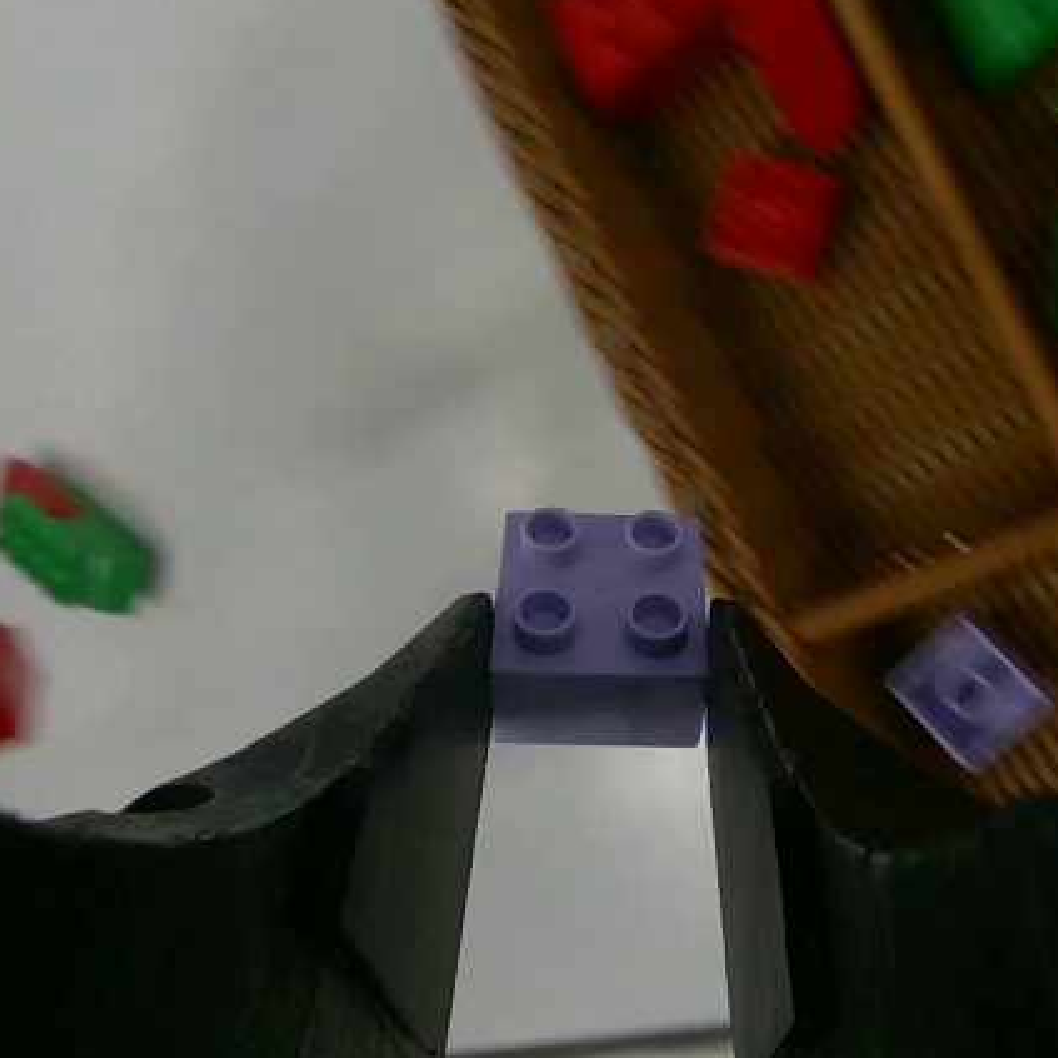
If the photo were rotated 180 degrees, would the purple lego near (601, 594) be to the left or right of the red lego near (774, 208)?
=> right
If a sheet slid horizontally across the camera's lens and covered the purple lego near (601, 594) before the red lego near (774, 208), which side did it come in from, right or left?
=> left
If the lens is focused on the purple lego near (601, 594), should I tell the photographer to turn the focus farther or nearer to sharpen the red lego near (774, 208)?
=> farther
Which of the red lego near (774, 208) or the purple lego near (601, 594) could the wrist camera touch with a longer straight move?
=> the red lego
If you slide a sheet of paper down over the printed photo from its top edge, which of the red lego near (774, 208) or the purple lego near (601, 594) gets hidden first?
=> the red lego
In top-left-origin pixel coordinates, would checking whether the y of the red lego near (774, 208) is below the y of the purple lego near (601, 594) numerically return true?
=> yes
